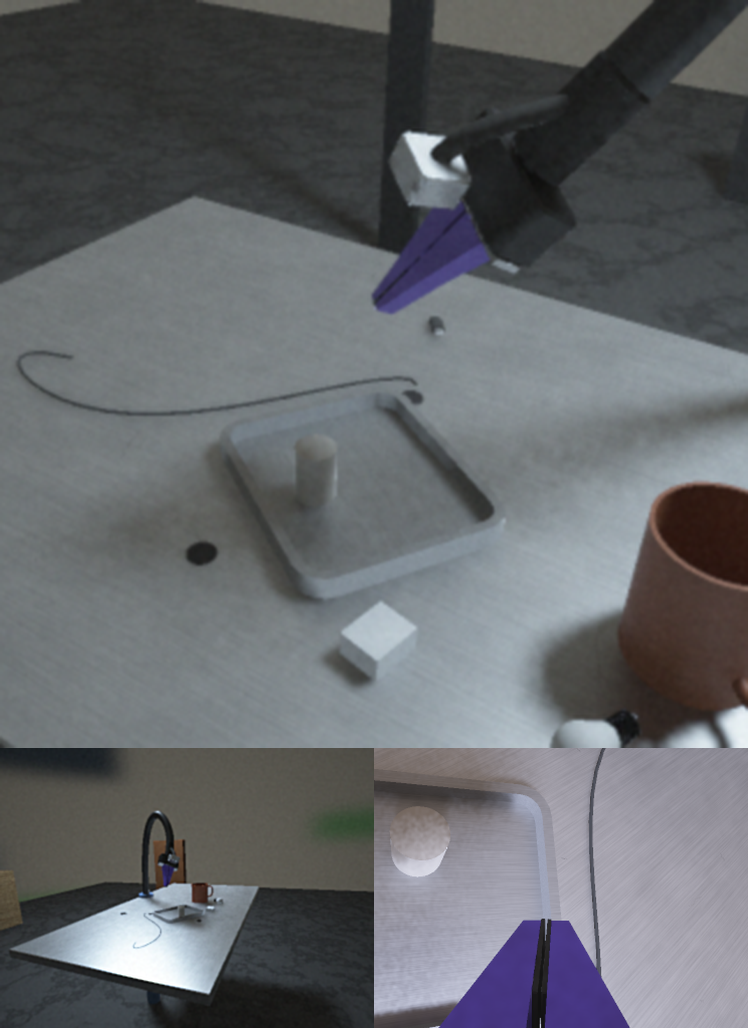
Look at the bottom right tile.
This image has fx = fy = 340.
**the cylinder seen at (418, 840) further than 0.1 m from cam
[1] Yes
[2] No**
1

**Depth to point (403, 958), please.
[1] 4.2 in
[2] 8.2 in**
2

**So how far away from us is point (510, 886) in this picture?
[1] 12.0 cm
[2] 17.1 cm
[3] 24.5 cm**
3

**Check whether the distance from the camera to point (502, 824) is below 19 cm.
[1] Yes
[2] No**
2

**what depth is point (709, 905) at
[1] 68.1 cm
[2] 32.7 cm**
2

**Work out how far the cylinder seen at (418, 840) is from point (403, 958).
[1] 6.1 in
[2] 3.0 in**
2

